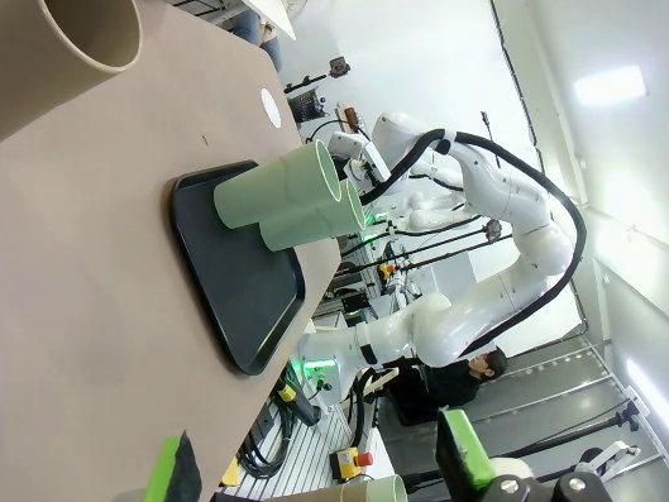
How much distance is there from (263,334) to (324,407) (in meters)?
0.500

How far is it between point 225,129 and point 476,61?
3.096 meters

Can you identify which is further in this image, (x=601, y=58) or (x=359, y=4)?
(x=359, y=4)

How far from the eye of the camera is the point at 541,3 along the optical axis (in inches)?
123.87

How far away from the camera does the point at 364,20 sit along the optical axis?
123.97 inches

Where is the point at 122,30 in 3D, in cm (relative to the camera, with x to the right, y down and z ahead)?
(-11.5, -12.1, 21.2)

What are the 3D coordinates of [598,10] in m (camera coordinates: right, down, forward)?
(1.811, -1.644, 2.464)

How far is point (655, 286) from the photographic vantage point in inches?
108.39

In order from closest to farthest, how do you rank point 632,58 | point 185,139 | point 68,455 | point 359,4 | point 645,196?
point 68,455 → point 185,139 → point 632,58 → point 645,196 → point 359,4

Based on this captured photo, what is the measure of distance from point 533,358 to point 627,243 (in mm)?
1312

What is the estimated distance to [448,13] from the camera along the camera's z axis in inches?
122.97

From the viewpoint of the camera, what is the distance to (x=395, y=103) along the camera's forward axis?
3.342 meters

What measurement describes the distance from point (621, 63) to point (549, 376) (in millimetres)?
2568

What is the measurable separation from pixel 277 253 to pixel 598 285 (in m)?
3.868

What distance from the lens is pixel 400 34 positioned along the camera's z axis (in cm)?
317.9

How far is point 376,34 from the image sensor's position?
3183 millimetres

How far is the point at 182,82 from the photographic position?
61.2 cm

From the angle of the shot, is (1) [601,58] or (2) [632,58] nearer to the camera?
(2) [632,58]

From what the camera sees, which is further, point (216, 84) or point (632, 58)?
point (632, 58)

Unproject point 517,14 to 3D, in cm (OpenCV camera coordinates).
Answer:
(157.6, -202.3, 335.4)

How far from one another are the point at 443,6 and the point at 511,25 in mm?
734

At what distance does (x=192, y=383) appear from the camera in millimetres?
432

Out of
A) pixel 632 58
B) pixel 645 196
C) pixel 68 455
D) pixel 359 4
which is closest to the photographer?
pixel 68 455
